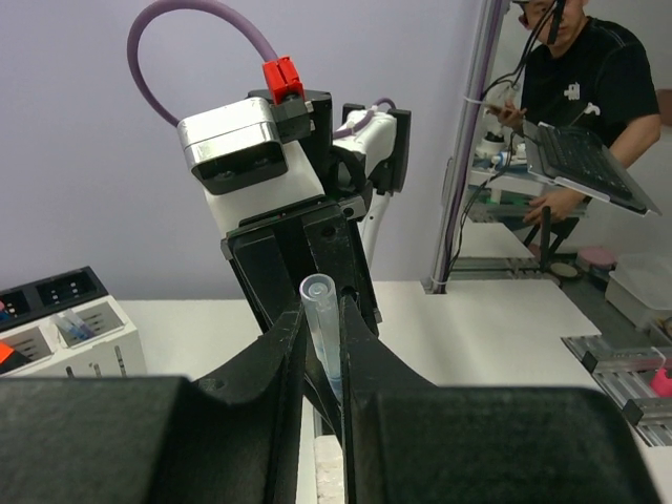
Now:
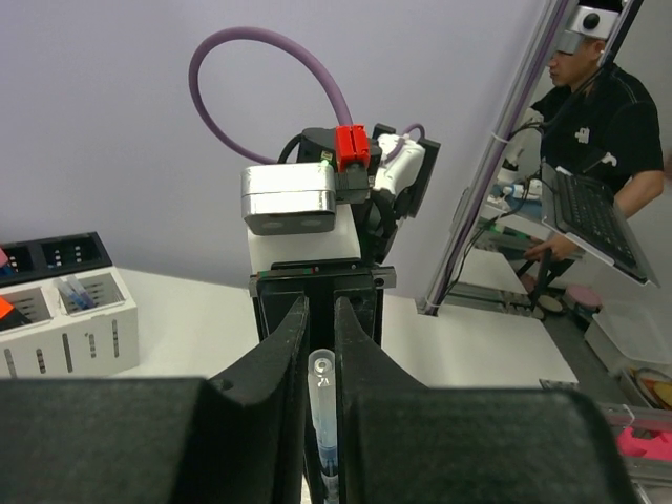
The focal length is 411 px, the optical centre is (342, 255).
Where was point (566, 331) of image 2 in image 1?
[585, 294]
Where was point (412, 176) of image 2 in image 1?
[387, 147]
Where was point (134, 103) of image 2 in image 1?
[105, 133]
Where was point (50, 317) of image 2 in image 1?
[51, 353]
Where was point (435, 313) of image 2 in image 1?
[443, 291]
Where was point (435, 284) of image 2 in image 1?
[437, 261]
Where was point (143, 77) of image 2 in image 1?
[109, 105]
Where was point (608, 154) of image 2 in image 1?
[590, 105]
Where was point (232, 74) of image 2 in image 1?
[195, 86]
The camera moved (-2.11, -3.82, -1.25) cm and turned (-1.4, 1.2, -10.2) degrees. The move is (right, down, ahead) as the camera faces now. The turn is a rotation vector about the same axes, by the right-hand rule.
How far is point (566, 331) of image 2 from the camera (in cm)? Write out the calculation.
Match in image 1: (585, 294)
Lens distortion: small
Corrected for the turn = (585, 294) rotated by (1.4, -1.2, 10.2) degrees = (563, 325)
Disparity in y = 325 - 331 = -6 px, too small to triangulate
Depth ≈ 254.8 cm
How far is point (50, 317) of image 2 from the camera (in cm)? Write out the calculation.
Match in image 1: (51, 353)
Lens distortion: small
Corrected for the turn = (51, 353) rotated by (1.4, -1.2, 10.2) degrees = (27, 290)
Disparity in y = 290 - 317 = -27 px
Pixels from centre = 290 - 255 = 35 px
Depth = (focal length * move down - pixels from centre * move ahead) / disparity = (411 * (-3.82) - 35 * (-1.25)) / (-27) = (-1570.02 - (-43.75)) / (-27) = -1526.27 / (-27) = 56.5 cm
